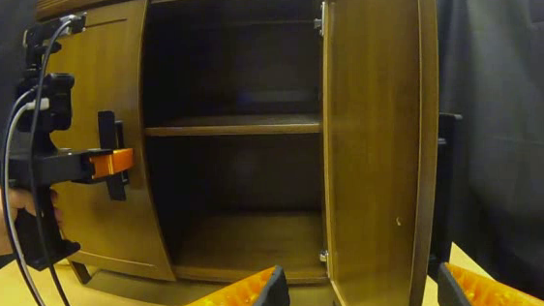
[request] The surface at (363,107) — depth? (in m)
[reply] Around 0.244 metres.
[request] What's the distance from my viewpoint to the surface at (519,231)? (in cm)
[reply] Around 60.2 centimetres.
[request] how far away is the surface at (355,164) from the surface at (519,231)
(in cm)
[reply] Around 67.9 centimetres.
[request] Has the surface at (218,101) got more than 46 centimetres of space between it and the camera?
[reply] Yes.
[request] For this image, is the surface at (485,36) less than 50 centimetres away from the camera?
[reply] No.
